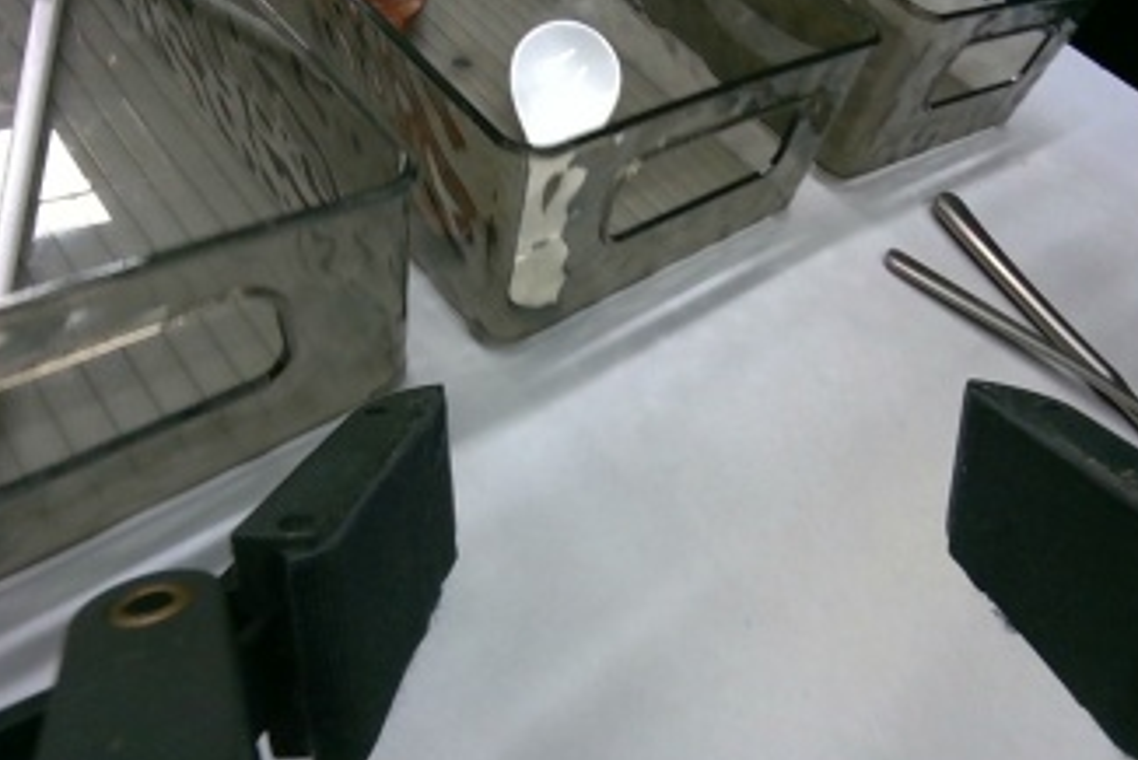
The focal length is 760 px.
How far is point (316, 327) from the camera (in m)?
0.172
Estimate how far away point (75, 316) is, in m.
0.128
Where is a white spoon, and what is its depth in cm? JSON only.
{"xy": [565, 61], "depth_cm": 29.1}
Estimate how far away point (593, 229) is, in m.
0.213
